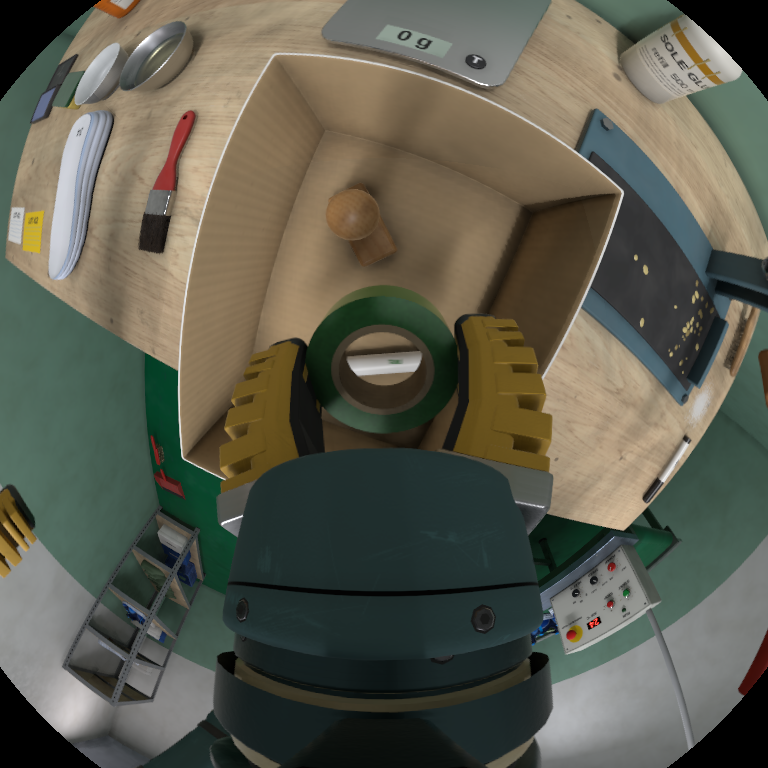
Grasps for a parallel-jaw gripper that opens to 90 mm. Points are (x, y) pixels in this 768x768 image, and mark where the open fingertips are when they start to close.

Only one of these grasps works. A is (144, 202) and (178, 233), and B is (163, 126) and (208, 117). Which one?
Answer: A

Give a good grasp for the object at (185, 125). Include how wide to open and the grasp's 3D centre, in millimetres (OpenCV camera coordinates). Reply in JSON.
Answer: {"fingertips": [[148, 188], [185, 196]], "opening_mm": 63, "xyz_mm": [-219, -193, 183]}

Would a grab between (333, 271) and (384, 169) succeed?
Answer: Yes

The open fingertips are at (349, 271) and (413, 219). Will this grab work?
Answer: No

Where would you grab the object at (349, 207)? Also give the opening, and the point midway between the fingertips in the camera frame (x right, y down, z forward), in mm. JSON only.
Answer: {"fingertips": [[328, 248], [387, 191]], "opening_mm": 53, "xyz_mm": [-17, -104, 161]}

